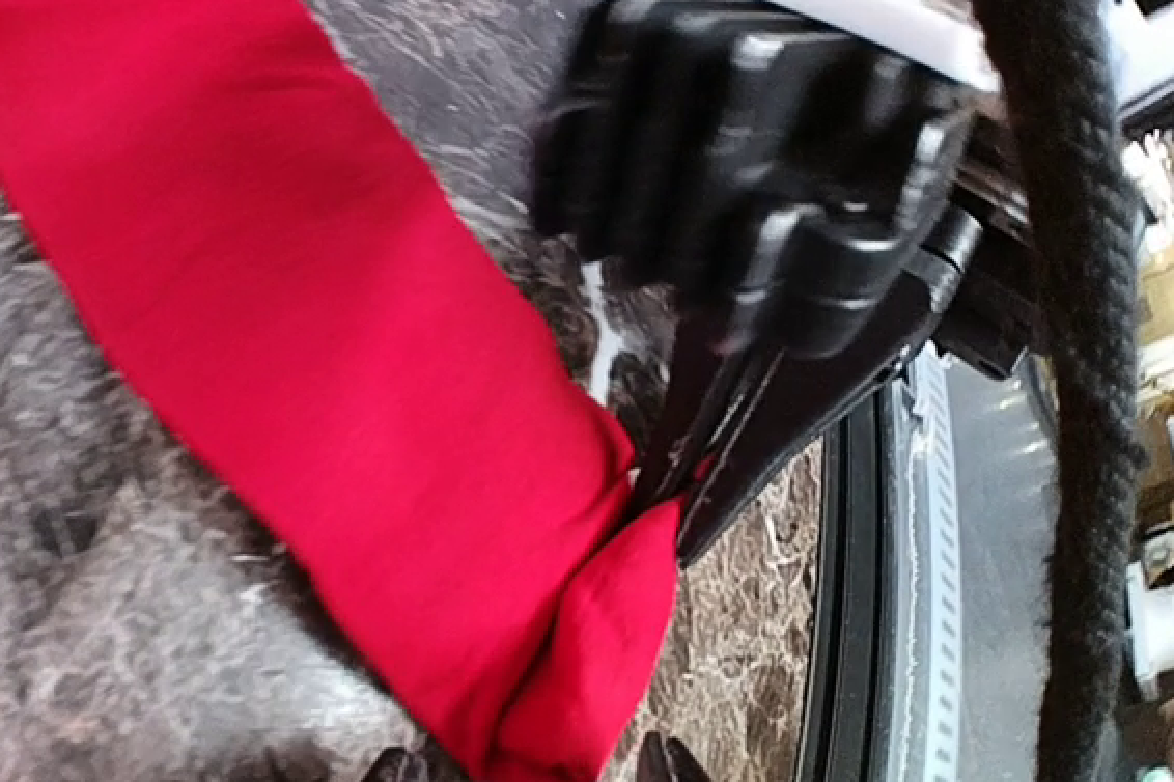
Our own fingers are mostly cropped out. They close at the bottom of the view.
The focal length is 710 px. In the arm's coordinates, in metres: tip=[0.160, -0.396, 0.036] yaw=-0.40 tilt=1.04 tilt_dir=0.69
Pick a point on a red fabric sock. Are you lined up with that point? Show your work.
Red fabric sock: at (252, 239)
Going straight down, the gripper lands at: (444, 761)
Gap right in the picture ≈ -0.045 m
Gap up in the picture ≈ 0.082 m
Picture right, in the arm's axes = (cos(yaw), sin(yaw)) = (cos(-0.40), sin(-0.40)) = (0.921, -0.389)
Picture up, in the arm's axes = (-sin(yaw), cos(yaw)) = (0.389, 0.921)
Move = gap right × picture right + gap up × picture up = -0.045 × (0.921, -0.389) + 0.082 × (0.389, 0.921) = (-0.010, 0.093) m
Goal = tip + move = (0.160, -0.396) + (-0.010, 0.093) = (0.150, -0.303) m
Length of the move = √((-0.010)² + 0.093²) = 0.094 m
Lined up (within 0.02 m)? 0.094 ≥ 0.02, so no
